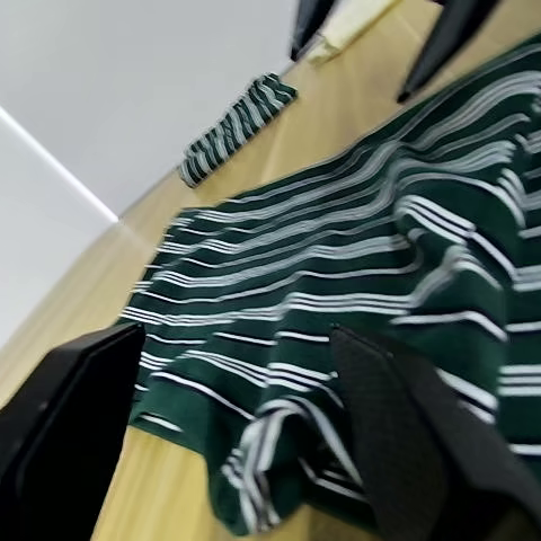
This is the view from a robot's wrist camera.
Next: overall length of the striped cloth at [266, 96]. Answer in a sentence.
=> Based on the photo, the length of the striped cloth at [266, 96] is estimated at 8.3 inches.
What's the z-distance of the striped cloth at [266, 96] from the camera? Answer in a sentence.
=> Looking through the camera, the striped cloth at [266, 96] is about 20.6 inches away.
